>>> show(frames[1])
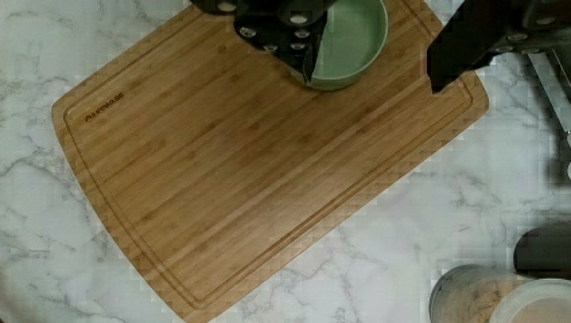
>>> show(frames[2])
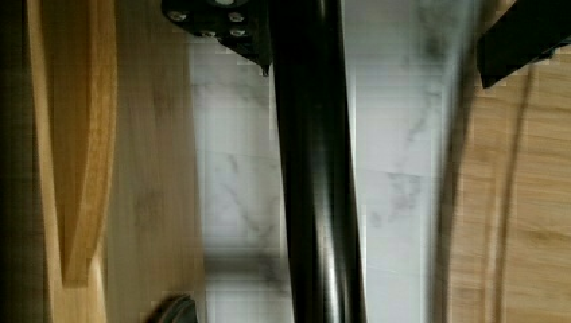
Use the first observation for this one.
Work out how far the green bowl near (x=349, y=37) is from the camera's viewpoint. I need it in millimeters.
It's about 452 millimeters away.
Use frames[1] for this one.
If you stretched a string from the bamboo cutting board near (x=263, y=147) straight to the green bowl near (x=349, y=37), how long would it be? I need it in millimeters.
I get 152 millimeters.
